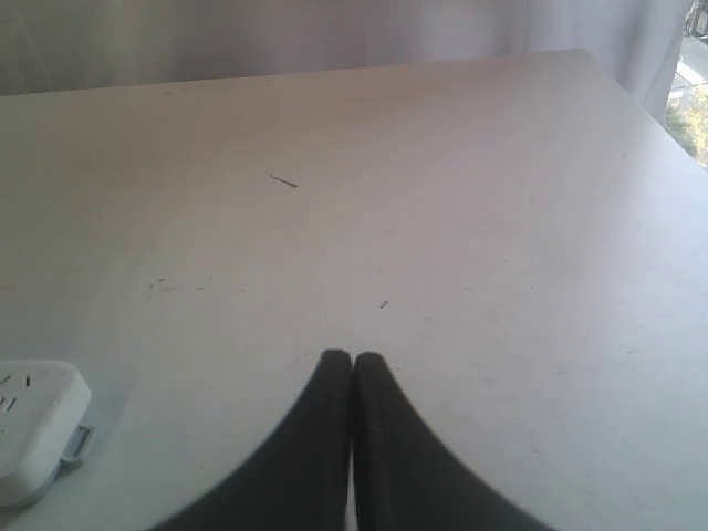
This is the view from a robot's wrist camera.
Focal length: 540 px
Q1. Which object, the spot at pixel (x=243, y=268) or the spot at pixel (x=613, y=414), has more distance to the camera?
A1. the spot at pixel (x=243, y=268)

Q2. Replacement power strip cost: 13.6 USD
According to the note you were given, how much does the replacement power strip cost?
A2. 13.6 USD

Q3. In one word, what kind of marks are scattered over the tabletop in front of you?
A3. Scratches

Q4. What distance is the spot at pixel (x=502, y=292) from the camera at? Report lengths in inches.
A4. approximately 13 inches

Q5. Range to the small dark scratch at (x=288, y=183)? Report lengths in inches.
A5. approximately 18 inches

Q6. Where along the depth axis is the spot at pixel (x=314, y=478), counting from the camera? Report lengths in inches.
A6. approximately 3 inches

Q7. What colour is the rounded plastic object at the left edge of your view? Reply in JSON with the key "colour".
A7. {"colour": "white"}

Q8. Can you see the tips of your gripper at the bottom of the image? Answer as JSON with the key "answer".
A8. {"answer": "yes"}

